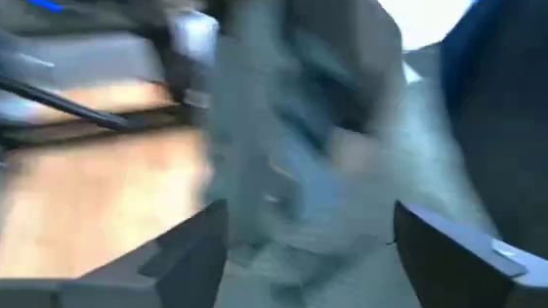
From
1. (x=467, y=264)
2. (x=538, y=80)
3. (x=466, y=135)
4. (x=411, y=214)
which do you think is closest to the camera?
(x=467, y=264)

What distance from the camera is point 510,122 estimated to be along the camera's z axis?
18.89 inches

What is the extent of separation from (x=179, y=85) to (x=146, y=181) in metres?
0.204

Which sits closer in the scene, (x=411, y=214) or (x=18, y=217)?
(x=411, y=214)

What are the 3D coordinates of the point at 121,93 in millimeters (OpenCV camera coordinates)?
(-375, -149, 792)

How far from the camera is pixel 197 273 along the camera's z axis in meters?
0.076

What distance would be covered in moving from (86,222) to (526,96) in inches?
29.79

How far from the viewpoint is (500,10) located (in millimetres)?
472

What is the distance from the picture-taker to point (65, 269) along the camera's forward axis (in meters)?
0.527

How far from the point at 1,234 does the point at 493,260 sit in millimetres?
729

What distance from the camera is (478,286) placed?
0.065 m

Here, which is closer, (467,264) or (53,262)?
(467,264)

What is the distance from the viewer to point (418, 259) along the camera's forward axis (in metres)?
0.088

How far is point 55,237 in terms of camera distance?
561mm

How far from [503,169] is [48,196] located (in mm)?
813

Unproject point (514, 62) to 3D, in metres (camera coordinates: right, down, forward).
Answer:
(0.363, -0.139, 0.463)

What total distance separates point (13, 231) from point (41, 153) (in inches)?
7.02

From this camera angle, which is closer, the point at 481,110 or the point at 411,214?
the point at 411,214

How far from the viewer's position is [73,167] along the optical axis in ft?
2.147

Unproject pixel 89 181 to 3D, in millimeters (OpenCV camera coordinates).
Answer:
(-366, 55, 636)

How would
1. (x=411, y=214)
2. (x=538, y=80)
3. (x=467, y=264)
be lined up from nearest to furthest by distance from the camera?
1. (x=467, y=264)
2. (x=411, y=214)
3. (x=538, y=80)

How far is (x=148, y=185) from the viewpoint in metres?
0.635

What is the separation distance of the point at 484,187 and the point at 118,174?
0.692m
